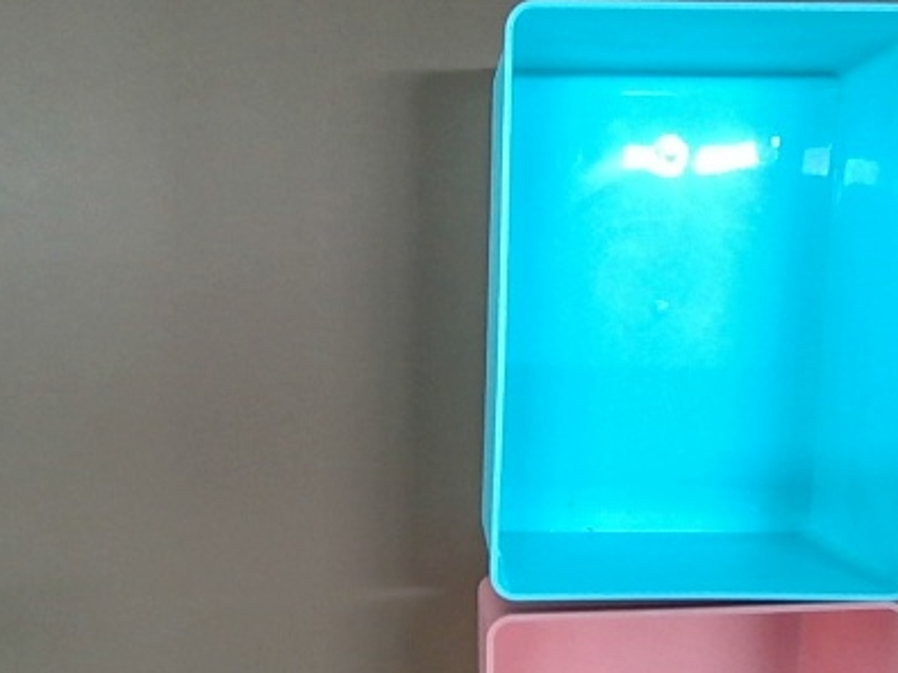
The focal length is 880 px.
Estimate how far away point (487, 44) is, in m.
0.546
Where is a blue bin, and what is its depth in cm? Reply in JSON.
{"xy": [726, 173], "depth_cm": 55.8}
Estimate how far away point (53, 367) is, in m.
0.569
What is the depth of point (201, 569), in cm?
58.6
